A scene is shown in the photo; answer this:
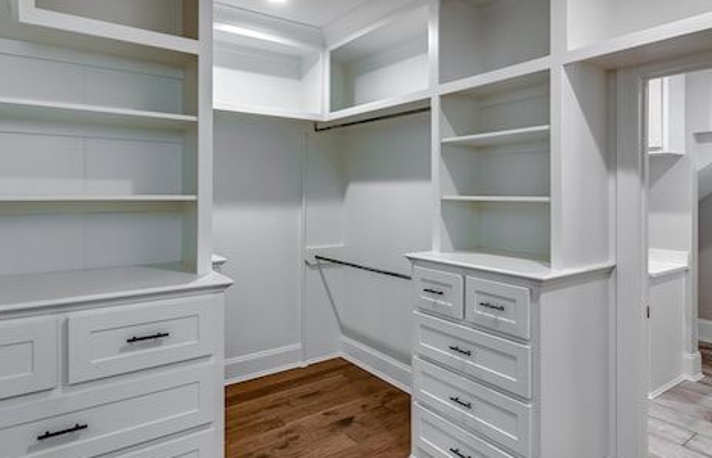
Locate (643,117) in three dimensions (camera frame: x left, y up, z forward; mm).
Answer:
(-1293, 504, 1952)

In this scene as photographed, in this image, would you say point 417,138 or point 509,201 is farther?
point 417,138

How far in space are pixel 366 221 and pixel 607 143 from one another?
6.25ft

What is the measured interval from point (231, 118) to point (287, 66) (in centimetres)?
63

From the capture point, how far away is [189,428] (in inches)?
70.4

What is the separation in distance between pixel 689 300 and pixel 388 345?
88.7 inches

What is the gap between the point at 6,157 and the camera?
186cm

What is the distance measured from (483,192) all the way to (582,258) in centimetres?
79

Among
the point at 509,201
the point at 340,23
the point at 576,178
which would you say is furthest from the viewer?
the point at 340,23

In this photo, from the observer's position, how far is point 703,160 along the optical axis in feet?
10.6

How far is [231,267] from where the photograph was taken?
338cm

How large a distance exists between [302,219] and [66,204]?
1.85 m

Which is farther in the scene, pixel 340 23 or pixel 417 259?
pixel 340 23

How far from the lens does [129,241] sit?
213 centimetres

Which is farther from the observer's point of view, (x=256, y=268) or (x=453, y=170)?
(x=256, y=268)

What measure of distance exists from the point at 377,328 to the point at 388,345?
16cm

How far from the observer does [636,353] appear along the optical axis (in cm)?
203

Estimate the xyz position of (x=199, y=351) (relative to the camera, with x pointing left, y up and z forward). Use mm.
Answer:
(595, -462, 1785)

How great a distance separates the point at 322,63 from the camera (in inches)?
130

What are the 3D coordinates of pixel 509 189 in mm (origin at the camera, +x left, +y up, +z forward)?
(-856, 227, 2481)

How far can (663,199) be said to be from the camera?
11.2 ft

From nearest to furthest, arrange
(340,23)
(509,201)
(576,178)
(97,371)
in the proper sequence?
1. (97,371)
2. (576,178)
3. (509,201)
4. (340,23)

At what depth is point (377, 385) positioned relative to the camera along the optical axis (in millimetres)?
3367
